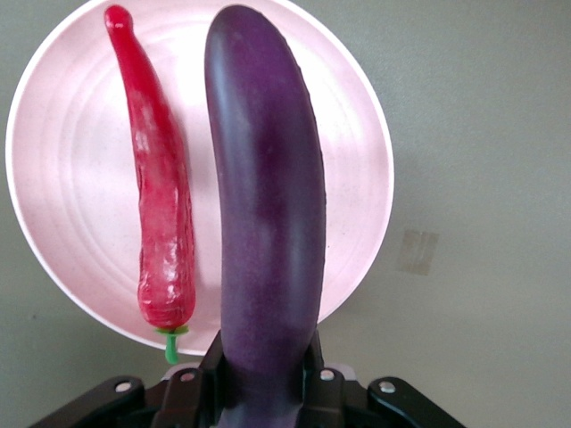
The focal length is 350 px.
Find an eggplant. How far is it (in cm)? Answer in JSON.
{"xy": [260, 111], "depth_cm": 10.8}
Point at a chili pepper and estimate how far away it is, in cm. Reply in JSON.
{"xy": [165, 293], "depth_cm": 18.4}
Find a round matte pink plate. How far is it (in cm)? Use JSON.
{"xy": [74, 192], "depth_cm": 19.2}
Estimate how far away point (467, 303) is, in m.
0.230
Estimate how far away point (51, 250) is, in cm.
18.8
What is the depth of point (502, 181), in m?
0.209
